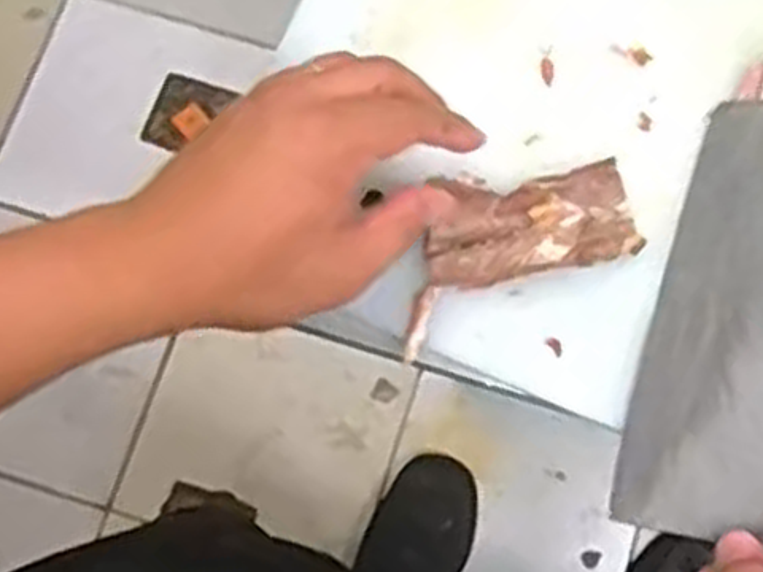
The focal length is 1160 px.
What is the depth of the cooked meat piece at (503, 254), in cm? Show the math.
Edges: (404, 350), (641, 234)
True size ≈ 12.9 cm
Size in the image = √((641 - 404)² + (350 - 234)²) = 264 px
Distance from the camera = focal length × true size / size in the image = 1160 × 12.9 / 264 = 56.7 cm
